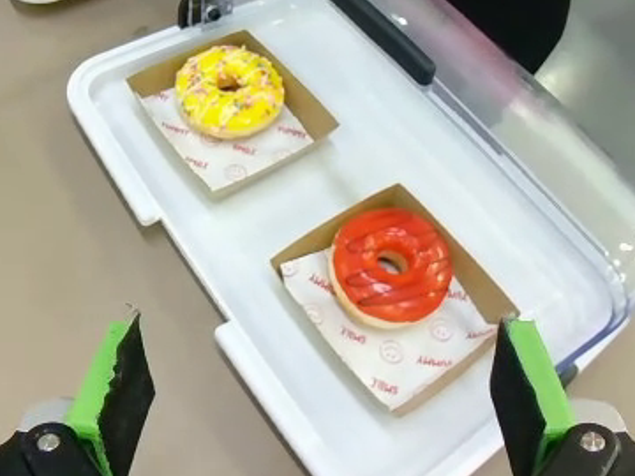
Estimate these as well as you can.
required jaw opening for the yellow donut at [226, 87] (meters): 0.093
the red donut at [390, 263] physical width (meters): 0.090
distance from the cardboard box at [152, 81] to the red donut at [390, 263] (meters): 0.262
